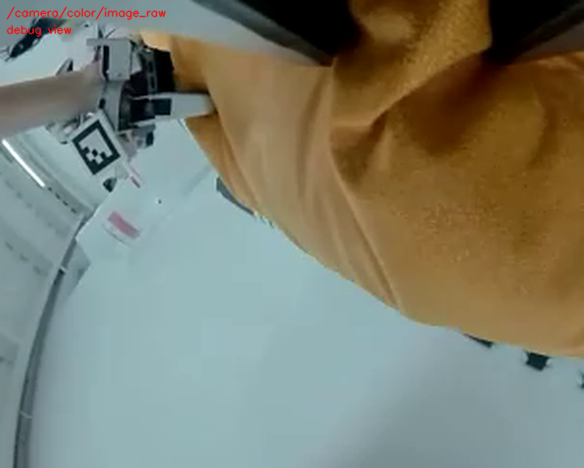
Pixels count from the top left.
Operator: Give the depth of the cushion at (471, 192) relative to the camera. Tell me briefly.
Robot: Maybe 2.8 inches.
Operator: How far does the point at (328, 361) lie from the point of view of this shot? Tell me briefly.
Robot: 18.3 inches.
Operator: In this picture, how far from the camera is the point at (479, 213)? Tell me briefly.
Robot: Somewhere near 2.8 inches.
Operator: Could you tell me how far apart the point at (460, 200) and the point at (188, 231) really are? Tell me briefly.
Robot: Around 51.1 inches.
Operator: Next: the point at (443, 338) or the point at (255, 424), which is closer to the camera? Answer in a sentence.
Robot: The point at (443, 338) sits closer.
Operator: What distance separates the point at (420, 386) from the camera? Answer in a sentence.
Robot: It's 13.4 inches away.
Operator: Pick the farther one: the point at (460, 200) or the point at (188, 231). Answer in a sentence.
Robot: It would be the point at (188, 231).
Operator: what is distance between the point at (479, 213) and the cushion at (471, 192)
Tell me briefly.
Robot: Just about 0.3 inches.
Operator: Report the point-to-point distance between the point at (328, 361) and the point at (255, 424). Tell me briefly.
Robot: Straight line: 7.1 inches.
